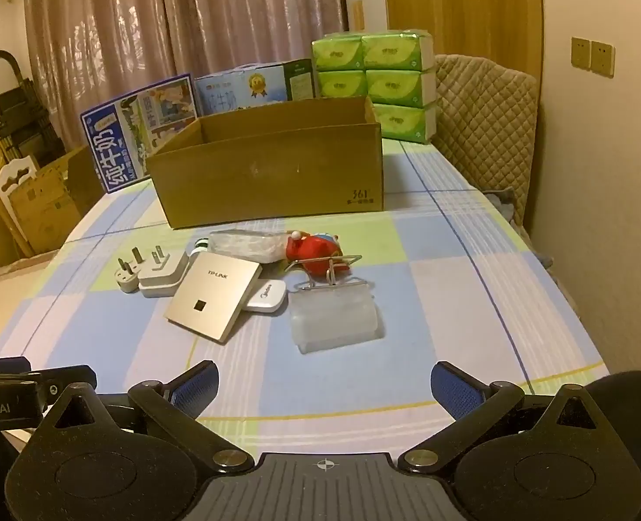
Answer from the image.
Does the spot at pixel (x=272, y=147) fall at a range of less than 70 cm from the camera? yep
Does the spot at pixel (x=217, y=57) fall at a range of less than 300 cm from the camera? yep
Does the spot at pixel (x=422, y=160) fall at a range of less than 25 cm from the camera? nope
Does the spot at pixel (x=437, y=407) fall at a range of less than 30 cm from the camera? yep
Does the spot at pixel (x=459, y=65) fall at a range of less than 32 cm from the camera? nope
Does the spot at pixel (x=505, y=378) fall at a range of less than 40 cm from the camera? yep
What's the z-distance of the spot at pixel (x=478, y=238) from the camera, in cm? 37.8
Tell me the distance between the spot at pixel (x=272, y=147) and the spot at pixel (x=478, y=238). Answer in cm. 28.5
